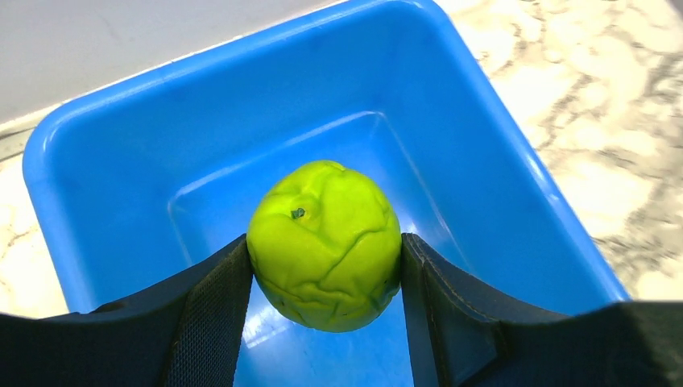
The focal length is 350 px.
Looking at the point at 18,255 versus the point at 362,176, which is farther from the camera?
the point at 18,255

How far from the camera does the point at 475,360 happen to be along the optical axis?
0.208 feet

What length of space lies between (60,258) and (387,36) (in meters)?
0.27

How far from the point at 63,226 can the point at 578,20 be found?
565 mm

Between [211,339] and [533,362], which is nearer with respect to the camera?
[533,362]

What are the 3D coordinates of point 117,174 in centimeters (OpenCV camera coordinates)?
(-17.3, -1.8, 26.4)

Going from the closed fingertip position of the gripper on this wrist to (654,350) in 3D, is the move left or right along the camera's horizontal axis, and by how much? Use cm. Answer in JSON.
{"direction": "right", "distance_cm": 3.6}

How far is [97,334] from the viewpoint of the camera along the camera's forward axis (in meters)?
0.05

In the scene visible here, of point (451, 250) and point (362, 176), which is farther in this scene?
point (451, 250)

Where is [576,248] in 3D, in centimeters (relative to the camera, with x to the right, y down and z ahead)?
(15.1, 3.3, 22.5)

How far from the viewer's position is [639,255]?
14.13 inches

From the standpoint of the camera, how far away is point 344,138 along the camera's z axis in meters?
0.36

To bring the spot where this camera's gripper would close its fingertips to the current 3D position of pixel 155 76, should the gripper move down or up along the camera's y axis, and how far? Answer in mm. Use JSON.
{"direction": "up", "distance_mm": 100}

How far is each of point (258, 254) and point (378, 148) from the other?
10.20 inches

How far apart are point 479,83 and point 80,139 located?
0.903 feet

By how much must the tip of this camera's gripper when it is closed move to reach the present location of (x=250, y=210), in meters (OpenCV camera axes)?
(-0.083, -0.007, 0.188)

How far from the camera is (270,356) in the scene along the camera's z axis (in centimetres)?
30.6

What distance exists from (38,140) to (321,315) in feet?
0.71

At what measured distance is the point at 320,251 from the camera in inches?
4.47

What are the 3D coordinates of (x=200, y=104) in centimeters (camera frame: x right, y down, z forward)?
(-10.7, -7.0, 26.0)

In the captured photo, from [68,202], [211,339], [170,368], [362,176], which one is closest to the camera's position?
[170,368]

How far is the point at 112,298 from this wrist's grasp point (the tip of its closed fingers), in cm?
15.6

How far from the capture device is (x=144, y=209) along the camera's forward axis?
0.29 metres

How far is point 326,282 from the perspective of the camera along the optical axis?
0.12 meters

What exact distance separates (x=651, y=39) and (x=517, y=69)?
0.619 feet

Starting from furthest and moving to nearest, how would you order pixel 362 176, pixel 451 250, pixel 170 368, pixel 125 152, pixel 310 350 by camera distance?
pixel 451 250 → pixel 310 350 → pixel 125 152 → pixel 362 176 → pixel 170 368

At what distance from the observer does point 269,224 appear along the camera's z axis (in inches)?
4.71
